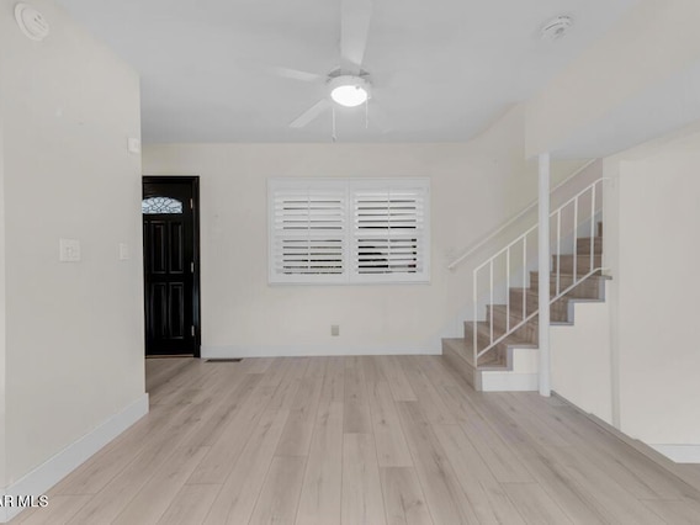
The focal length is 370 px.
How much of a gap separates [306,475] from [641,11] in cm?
317

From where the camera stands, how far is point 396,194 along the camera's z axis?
455cm

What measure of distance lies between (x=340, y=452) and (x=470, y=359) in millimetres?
1854

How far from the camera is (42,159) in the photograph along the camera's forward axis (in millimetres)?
1918

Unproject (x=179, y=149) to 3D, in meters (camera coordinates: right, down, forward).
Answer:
(-2.08, -1.37, 4.52)

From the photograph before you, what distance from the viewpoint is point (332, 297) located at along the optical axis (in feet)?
15.0

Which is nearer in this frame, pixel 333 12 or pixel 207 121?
pixel 333 12

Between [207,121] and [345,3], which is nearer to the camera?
[345,3]

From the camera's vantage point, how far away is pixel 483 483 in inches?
75.9

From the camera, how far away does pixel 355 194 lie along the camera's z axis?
4.55 meters

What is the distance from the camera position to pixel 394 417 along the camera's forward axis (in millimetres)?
2758

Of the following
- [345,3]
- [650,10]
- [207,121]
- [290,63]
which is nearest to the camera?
[345,3]

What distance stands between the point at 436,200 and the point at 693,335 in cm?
287

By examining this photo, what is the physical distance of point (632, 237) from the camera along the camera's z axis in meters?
3.61

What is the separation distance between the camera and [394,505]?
1.75 meters

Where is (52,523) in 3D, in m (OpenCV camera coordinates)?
(-1.34, 1.17, 1.67)

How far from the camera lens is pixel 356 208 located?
454 centimetres

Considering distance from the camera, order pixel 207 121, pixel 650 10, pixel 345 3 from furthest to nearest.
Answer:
1. pixel 207 121
2. pixel 650 10
3. pixel 345 3

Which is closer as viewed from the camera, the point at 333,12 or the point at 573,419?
the point at 333,12

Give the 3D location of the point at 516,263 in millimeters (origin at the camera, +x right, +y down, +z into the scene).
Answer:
(2104, 7, 4679)

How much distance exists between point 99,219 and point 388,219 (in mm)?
3022

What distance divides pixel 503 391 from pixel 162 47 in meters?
3.72

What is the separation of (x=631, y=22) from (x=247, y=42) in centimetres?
231
